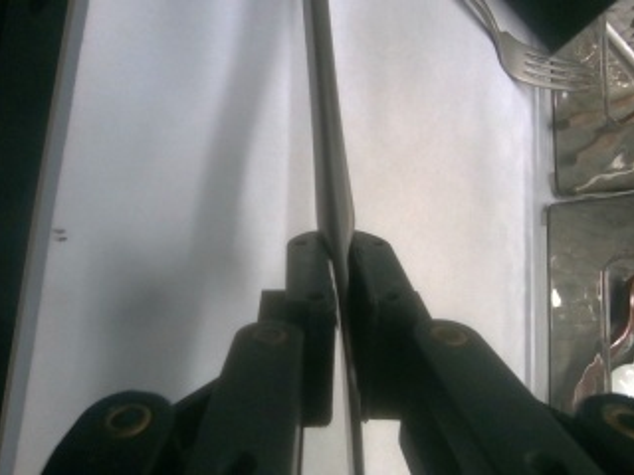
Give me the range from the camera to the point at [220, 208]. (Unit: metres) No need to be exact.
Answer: 0.12 metres
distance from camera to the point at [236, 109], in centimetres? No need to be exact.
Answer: 12 centimetres
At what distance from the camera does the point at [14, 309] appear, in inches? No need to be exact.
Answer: 3 inches
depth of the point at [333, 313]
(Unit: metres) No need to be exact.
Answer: 0.08 metres
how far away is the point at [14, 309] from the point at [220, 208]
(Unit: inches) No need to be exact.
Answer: 2 inches
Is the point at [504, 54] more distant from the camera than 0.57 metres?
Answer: no
